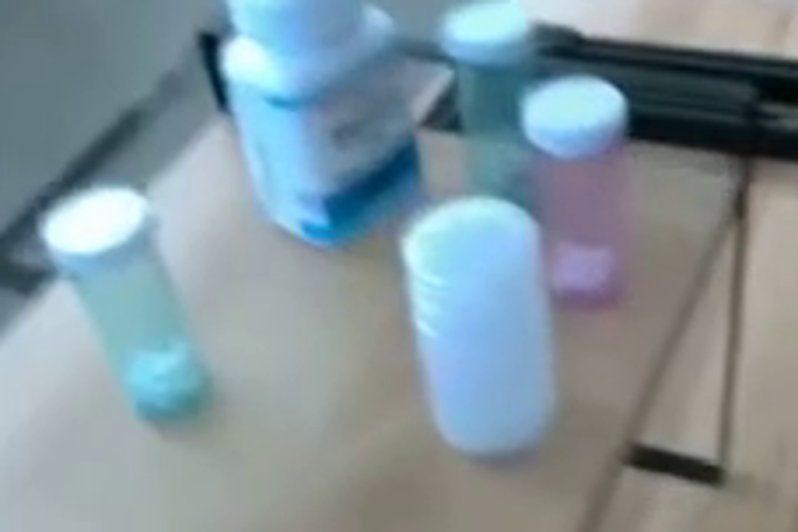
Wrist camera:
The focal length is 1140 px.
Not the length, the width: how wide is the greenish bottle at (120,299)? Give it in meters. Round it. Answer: approx. 0.02 meters
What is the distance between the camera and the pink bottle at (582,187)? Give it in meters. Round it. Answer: approx. 0.30 meters
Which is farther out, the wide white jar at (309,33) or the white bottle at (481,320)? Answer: the wide white jar
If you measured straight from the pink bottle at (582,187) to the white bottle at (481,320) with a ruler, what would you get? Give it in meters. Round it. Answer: approx. 0.06 meters
